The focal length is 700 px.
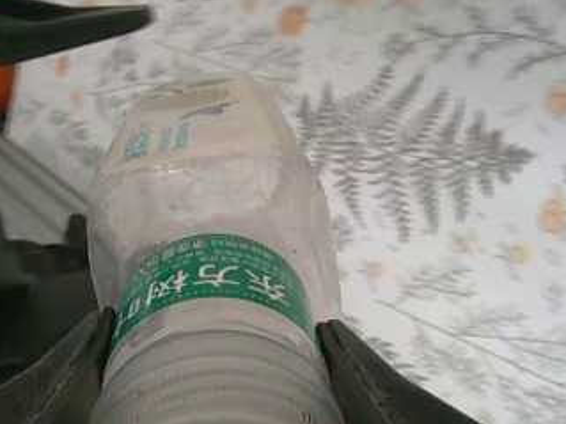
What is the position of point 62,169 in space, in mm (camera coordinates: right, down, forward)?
(-210, -41, 654)

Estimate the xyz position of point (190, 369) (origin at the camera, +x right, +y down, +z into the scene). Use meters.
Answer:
(-0.014, 0.024, 0.106)

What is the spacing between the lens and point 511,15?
1.234 feet

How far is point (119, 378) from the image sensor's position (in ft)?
0.361

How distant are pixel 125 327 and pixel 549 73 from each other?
30.2 centimetres

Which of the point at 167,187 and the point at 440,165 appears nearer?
the point at 167,187

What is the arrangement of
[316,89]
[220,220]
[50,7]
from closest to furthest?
[220,220] → [50,7] → [316,89]

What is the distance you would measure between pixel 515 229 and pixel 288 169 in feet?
0.783

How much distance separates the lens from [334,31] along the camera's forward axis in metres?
0.448

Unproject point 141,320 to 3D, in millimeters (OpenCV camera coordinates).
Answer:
(-26, 20, 125)

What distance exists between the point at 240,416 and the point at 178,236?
2.73 inches

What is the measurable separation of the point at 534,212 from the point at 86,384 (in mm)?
312

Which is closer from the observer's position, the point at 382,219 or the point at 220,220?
the point at 220,220

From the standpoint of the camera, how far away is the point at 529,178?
1.223 ft

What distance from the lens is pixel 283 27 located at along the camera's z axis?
47.5 cm

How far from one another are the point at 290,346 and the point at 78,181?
555mm

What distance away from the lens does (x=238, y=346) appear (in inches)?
4.41

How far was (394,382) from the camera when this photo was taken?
105 mm

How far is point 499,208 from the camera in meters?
0.383

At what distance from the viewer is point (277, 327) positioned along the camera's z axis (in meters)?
0.122

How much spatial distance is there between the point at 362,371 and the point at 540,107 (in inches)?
11.62

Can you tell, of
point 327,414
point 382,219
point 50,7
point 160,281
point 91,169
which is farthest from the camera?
point 91,169

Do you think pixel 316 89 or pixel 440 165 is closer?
pixel 440 165
